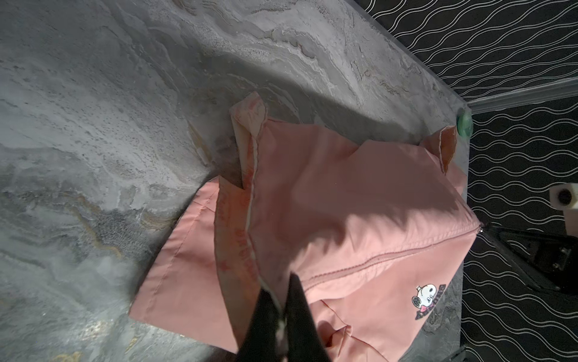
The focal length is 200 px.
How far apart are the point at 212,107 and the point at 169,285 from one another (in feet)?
0.620

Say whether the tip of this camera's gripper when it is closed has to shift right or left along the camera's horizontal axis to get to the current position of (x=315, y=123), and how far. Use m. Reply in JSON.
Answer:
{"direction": "right", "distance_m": 0.051}

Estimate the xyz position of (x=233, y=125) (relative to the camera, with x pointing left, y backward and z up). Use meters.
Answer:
(0.064, -0.255, 0.057)

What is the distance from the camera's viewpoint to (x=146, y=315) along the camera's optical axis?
200 mm

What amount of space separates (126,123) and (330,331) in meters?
0.326

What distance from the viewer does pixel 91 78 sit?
18.6cm

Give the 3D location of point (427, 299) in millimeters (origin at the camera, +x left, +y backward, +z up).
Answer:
(-193, -270, -157)

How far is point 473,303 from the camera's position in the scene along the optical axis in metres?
0.629

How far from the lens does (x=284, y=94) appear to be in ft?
0.967

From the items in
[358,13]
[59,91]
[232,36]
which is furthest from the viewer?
[358,13]

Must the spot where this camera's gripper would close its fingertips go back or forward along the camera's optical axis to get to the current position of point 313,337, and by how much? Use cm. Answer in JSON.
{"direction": "back", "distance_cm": 2.7}

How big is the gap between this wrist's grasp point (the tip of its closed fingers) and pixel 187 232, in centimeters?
16.7

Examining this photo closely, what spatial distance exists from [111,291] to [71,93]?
0.174 meters

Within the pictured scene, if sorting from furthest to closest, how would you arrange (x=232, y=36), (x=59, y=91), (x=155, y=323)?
(x=232, y=36) → (x=155, y=323) → (x=59, y=91)

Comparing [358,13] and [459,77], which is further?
[459,77]

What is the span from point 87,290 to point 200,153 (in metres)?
0.157

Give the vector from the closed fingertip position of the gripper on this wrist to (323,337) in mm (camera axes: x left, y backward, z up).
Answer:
(-51, -165, -146)

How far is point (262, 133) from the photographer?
9.86 inches

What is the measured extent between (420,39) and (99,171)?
64.5cm

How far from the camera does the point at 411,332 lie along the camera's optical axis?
0.278 m

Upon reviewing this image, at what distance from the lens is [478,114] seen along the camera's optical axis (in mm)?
702

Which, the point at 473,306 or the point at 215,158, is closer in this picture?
the point at 215,158

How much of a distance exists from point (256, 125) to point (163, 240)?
15.8 cm

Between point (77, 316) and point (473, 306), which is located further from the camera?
point (473, 306)

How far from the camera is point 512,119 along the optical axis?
628 millimetres

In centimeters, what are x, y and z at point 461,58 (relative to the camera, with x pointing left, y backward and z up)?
(-45.8, -51.5, 27.8)

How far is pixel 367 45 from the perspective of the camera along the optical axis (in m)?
0.395
